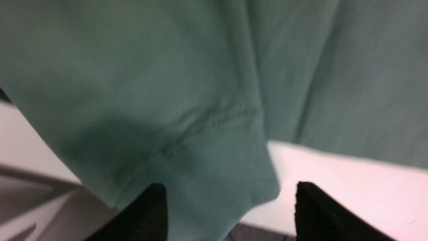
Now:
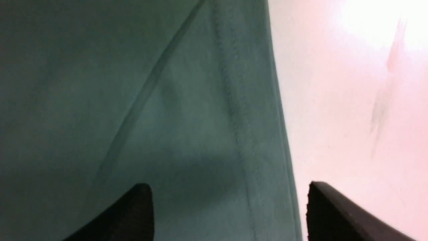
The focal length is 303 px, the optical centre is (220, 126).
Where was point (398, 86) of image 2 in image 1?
out of view
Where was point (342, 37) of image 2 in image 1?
out of view
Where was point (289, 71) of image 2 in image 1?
out of view
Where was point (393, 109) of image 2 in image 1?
out of view
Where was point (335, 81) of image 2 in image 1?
out of view
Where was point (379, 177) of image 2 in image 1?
out of view
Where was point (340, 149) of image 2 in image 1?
out of view
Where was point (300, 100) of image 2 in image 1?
out of view
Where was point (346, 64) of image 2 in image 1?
out of view
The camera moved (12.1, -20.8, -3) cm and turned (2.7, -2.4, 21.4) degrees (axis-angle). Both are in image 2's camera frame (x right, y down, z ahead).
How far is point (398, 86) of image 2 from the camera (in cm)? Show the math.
In image 1: out of view, so can't triangulate
Depth by eye: about 14.8 cm
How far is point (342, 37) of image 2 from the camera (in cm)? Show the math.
In image 1: out of view, so can't triangulate
Depth by eye: about 13.8 cm
